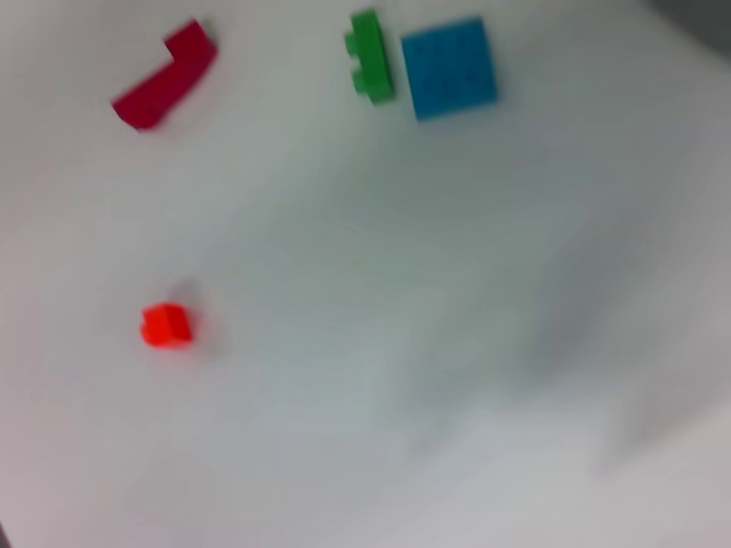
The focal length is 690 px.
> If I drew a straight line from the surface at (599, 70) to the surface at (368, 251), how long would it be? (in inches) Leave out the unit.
4.4
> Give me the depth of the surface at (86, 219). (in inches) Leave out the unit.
11.5
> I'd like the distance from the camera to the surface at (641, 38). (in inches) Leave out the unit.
10.4
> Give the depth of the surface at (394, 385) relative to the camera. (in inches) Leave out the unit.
10.3
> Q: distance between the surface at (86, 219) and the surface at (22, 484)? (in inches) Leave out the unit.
4.3
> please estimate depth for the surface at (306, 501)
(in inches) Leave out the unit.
10.3
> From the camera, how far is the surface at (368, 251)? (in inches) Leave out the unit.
10.6
